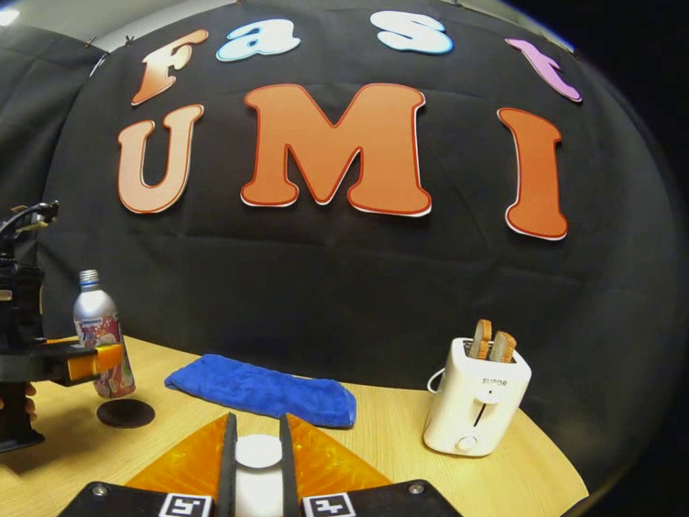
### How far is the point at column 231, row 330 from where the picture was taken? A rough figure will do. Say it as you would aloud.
Five hundred seventy-seven millimetres

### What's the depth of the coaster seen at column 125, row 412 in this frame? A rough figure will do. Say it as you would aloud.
Two hundred eighty-six millimetres

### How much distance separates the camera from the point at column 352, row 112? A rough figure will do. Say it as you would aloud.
Five hundred four millimetres

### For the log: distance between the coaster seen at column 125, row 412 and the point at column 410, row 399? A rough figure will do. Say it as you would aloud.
Five hundred twenty-one millimetres

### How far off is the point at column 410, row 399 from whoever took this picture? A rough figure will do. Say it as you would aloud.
Five hundred nineteen millimetres

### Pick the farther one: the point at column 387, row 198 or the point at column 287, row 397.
The point at column 387, row 198

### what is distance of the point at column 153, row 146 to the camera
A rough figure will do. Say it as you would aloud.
Five hundred eighty-eight millimetres

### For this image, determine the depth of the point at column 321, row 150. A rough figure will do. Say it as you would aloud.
Five hundred twenty-four millimetres

